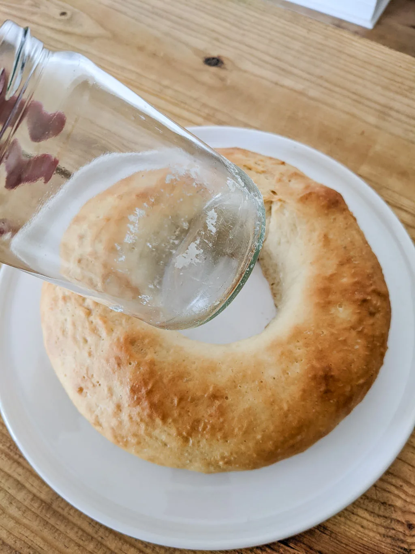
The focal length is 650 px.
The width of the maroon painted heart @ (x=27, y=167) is 24 mm.
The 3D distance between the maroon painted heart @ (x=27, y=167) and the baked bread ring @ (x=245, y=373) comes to 166 mm.
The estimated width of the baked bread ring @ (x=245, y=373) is 192 mm.
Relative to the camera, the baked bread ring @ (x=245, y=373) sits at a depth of 374 mm.
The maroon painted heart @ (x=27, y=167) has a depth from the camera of 306 mm.
